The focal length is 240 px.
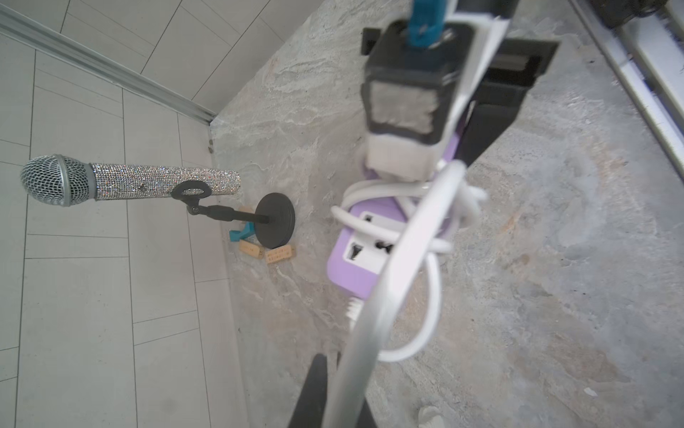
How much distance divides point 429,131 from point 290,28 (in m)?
0.64

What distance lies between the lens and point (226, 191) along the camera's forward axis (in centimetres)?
39.5

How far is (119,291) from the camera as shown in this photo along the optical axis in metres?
0.44

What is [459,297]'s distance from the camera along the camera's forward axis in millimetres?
324

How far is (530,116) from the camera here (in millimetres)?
300

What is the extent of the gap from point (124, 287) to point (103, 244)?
0.09 metres

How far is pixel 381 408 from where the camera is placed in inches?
14.48

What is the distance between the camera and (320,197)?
0.47 meters

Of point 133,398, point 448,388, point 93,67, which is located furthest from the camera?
point 93,67

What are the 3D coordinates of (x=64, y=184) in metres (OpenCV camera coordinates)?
(-0.269, -0.038, 0.240)

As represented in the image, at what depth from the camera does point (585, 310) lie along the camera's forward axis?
259 mm

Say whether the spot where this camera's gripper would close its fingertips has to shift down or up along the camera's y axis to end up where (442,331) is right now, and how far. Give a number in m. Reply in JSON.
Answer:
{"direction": "down", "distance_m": 0.090}

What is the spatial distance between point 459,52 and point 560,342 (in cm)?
33.5

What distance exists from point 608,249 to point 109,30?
877 millimetres

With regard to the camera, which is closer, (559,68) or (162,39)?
(559,68)

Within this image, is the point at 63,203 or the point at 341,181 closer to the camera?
the point at 63,203

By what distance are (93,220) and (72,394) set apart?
26.6 cm

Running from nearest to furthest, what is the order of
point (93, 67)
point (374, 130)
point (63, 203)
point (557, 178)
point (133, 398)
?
point (374, 130) → point (63, 203) → point (557, 178) → point (133, 398) → point (93, 67)

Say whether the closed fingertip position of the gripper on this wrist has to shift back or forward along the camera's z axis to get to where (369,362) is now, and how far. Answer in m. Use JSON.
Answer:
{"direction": "back", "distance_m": 0.035}

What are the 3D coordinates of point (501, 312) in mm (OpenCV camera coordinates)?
(212, 104, 299)

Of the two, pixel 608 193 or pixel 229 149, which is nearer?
pixel 608 193

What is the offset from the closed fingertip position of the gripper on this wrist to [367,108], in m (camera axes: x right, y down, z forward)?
(0.015, -0.095, 0.004)

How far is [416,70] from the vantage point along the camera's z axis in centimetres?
8.2

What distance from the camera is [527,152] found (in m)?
0.30

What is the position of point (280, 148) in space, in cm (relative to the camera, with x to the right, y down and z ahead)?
(-11.7, -15.9, 53.8)

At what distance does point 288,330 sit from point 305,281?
0.333 feet

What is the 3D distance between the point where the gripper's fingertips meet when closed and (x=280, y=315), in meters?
0.43
